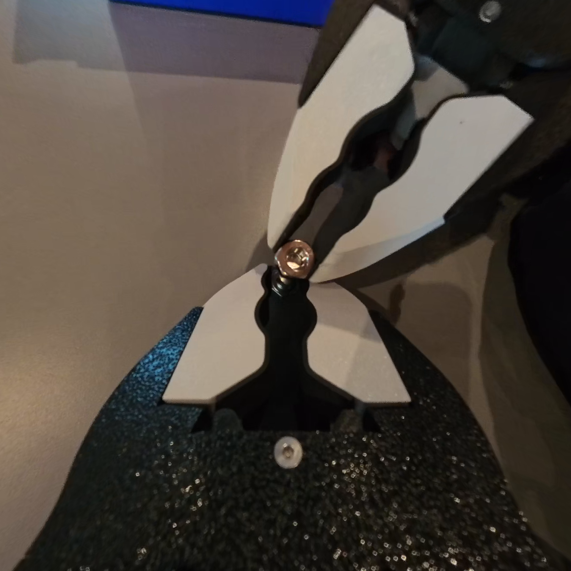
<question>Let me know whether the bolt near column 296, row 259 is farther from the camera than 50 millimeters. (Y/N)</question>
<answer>Y</answer>
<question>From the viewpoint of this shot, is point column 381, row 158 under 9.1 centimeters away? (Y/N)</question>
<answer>N</answer>
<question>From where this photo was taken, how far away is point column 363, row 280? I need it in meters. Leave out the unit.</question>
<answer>0.161</answer>
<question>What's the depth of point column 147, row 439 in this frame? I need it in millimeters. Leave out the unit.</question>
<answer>55</answer>
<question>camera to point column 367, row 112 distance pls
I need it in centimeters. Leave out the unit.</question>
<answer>8.9</answer>
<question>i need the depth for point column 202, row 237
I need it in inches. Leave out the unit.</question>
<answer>5.8</answer>
